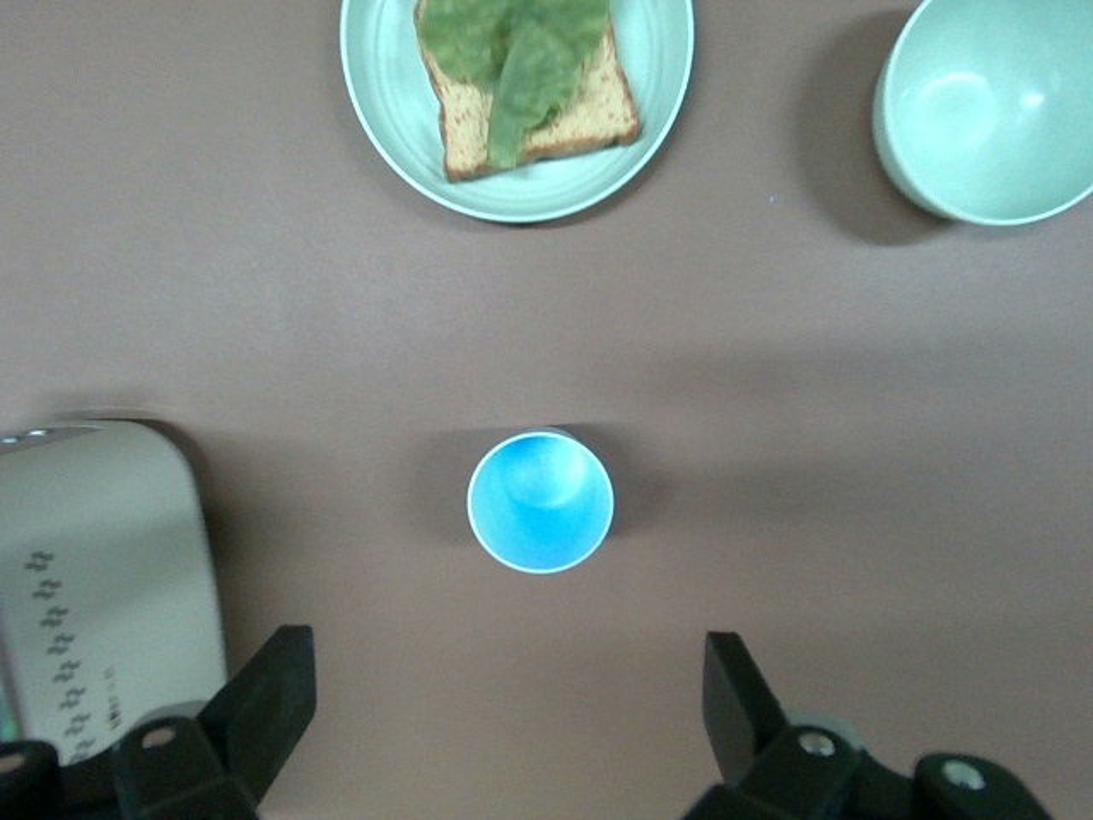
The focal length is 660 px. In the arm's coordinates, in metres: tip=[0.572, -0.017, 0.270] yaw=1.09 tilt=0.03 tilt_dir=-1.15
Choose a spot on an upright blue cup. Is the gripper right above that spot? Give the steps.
Upright blue cup: pixel (542, 499)
Spot straight below the gripper: (543, 469)
Gap right in the picture ~ -0.002 m
Gap up in the picture ~ -0.020 m
Picture right, in the arm's axes = (cos(yaw), sin(yaw)) = (cos(1.09), sin(1.09)) = (0.462, 0.887)
Picture up, in the arm's axes = (-sin(yaw), cos(yaw)) = (-0.887, 0.462)
Move = gap right * picture right + gap up * picture up = -0.002 * (0.462, 0.887) + (-0.020) * (-0.887, 0.462) = (0.017, -0.011) m
Goal = tip + move = (0.572, -0.017) + (0.017, -0.011) = (0.589, -0.028) m
Length of the move = sqrt(0.017**2 + (-0.011)**2) = 0.02025 m
Lined up (within 0.02 m)? 0.02025 >= 0.02, so no
